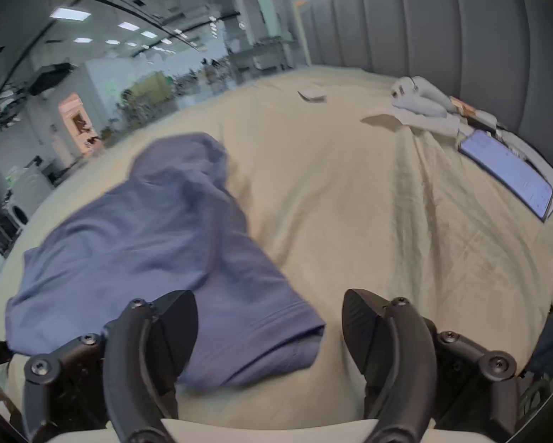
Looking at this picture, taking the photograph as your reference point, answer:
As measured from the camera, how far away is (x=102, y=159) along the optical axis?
2.052 ft

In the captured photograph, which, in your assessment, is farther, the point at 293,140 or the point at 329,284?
the point at 293,140

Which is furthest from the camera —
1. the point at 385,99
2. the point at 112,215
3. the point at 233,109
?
the point at 233,109

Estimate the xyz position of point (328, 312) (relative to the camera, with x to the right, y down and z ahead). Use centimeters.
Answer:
(3.3, 5.8, 11.7)

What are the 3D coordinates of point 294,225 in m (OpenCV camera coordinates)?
(0.015, 0.004, 0.172)

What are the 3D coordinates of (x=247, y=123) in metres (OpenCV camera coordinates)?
(-0.058, -0.197, 0.372)

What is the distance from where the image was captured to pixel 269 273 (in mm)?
137

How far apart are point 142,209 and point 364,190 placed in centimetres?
27.6

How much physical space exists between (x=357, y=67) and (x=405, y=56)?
235mm

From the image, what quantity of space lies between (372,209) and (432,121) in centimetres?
22.7

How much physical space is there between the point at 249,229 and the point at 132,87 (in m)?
7.32

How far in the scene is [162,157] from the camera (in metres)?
0.30

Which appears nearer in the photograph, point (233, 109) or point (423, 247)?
point (423, 247)

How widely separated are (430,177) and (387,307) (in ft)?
0.54

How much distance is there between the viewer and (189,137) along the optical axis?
32.7 cm

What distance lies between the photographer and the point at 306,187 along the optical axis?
0.20 meters

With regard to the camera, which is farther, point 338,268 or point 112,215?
point 112,215

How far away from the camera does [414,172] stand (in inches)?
6.96

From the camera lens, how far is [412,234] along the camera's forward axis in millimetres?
135

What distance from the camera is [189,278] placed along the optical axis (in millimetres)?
159

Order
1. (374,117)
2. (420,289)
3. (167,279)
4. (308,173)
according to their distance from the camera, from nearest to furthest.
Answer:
(420,289)
(167,279)
(308,173)
(374,117)

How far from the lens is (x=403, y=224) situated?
0.14 m

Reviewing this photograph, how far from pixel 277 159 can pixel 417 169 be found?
0.17 meters
